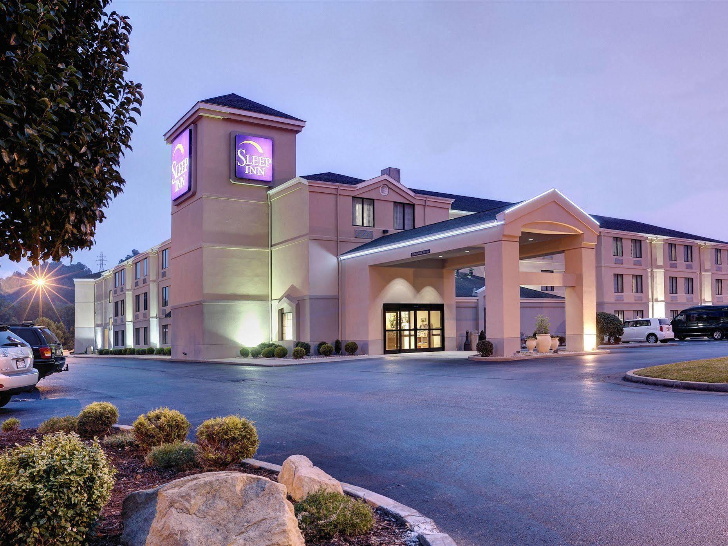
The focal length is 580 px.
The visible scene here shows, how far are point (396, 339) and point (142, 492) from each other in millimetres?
30108

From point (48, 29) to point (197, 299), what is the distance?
33087 millimetres

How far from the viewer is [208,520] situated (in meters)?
4.01

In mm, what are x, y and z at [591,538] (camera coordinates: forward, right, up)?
(4982, 1949, -2276)

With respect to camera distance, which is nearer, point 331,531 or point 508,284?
point 331,531

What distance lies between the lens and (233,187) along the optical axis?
37.6 m

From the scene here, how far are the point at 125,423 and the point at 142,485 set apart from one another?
18.3 ft

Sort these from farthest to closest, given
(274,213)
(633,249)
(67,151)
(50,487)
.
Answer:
(633,249) → (274,213) → (67,151) → (50,487)

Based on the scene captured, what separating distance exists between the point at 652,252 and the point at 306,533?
54.8 m

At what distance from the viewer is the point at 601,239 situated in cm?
4881

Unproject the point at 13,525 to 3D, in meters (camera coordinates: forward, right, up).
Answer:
(4.05, -2.42, -1.74)

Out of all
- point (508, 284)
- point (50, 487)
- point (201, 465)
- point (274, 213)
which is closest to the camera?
point (50, 487)

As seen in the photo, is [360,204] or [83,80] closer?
[83,80]

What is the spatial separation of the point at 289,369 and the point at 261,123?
20022 millimetres

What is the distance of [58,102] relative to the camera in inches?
214

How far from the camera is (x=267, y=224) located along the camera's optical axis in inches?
1523

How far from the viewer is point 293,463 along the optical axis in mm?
5976

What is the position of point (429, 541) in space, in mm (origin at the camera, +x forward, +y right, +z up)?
(4812, 538, -2219)

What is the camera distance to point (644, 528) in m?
5.14

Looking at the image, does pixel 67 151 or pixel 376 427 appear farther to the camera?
pixel 376 427

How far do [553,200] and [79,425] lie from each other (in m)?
23.5

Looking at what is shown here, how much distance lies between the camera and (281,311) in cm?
3699

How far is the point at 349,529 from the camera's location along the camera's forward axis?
481cm
